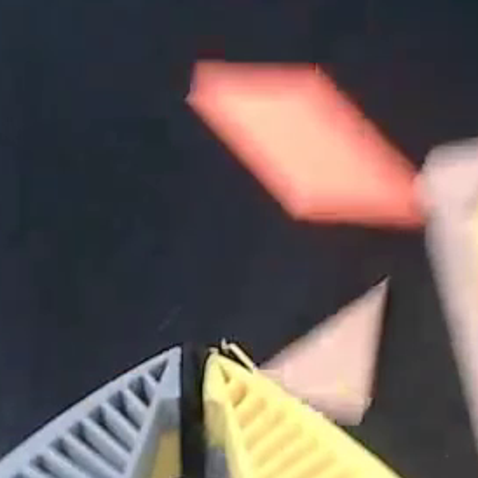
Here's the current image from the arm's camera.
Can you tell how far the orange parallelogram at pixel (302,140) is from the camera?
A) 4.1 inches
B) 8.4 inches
B
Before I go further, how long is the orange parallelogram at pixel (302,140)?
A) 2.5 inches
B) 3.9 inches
A
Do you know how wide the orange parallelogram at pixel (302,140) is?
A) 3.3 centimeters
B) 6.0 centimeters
A
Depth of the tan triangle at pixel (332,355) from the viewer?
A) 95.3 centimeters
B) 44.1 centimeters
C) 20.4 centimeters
C
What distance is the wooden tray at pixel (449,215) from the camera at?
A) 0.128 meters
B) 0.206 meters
B
